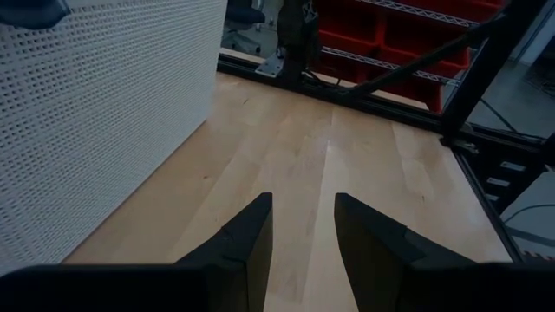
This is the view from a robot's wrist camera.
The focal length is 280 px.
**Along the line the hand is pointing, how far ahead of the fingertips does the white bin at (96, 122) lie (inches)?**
The white bin at (96, 122): 4.9 inches.

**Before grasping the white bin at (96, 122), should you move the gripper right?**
no

